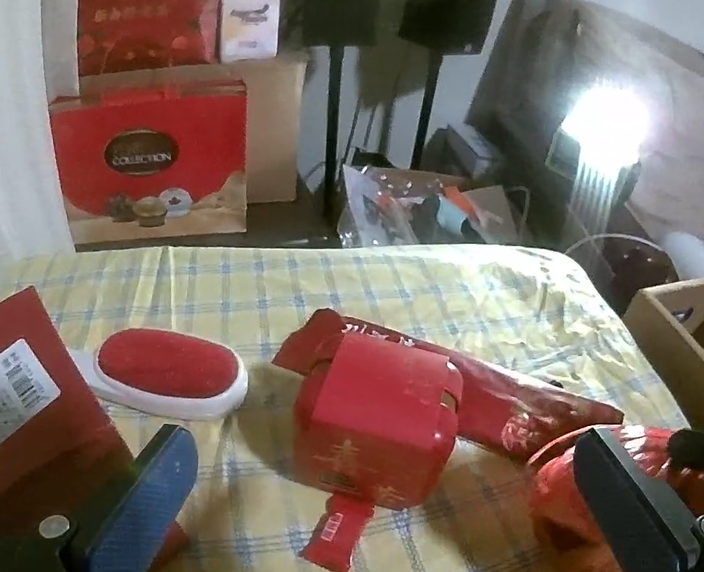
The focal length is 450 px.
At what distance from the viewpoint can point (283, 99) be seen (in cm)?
68.9

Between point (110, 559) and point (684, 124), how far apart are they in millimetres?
1245

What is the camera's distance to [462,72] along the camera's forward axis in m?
1.06

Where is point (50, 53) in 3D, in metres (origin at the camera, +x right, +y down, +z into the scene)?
(-0.461, -0.351, 0.508)

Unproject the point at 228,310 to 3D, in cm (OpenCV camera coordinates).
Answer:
(-9.6, 1.9, 34.2)

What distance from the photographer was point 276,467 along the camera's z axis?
247 mm

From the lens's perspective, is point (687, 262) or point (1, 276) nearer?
point (1, 276)

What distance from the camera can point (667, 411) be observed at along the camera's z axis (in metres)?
0.30

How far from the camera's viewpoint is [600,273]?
1.873 ft

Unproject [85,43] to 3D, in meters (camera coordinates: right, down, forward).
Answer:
(-0.406, -0.364, 0.525)

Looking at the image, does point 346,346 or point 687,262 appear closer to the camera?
point 346,346

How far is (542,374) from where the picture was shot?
0.32 metres

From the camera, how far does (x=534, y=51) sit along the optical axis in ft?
3.06

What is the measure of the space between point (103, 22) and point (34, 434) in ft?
2.13

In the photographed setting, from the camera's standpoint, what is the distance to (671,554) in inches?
2.08

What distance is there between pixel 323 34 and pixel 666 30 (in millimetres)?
1055

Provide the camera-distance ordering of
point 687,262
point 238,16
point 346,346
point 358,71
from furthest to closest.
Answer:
point 358,71
point 687,262
point 238,16
point 346,346

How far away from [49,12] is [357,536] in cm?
74.3

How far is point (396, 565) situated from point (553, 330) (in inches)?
9.65

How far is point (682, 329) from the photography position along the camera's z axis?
339 millimetres

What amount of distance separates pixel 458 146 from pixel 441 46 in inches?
10.21

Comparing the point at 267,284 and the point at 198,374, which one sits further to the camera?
the point at 267,284

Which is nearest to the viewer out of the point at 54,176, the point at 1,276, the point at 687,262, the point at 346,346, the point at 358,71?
the point at 346,346
